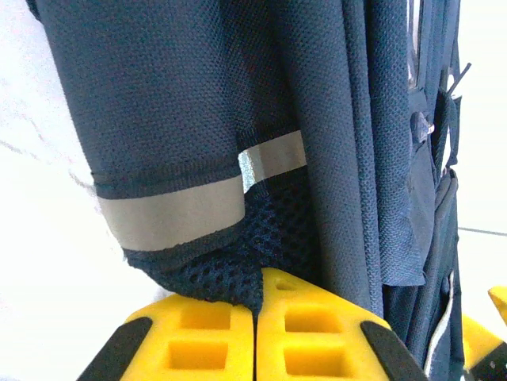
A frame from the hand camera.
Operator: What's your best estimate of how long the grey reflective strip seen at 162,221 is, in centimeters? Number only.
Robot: 2.7
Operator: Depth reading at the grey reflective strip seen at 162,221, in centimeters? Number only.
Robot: 5.9
